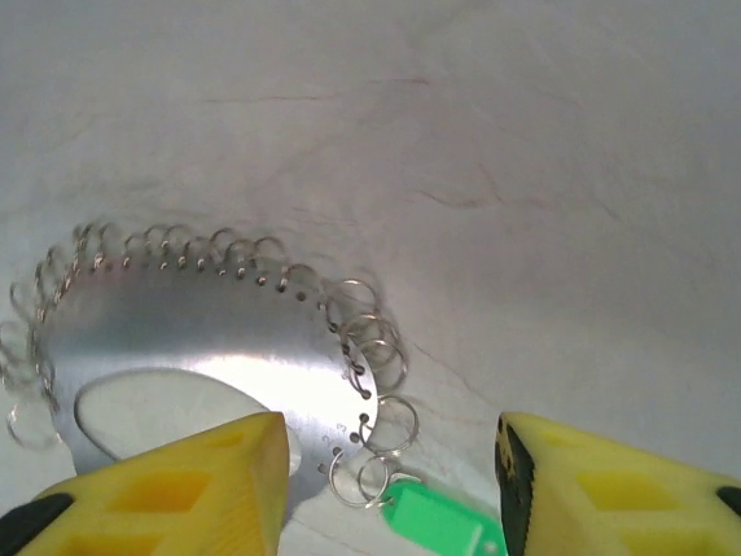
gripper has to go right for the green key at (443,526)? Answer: yes
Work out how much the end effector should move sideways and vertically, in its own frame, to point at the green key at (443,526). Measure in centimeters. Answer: 2.1 right; 10.4 down
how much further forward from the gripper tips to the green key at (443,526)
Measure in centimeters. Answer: 5.5
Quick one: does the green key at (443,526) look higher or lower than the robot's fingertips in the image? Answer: lower
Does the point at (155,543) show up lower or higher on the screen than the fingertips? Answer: lower
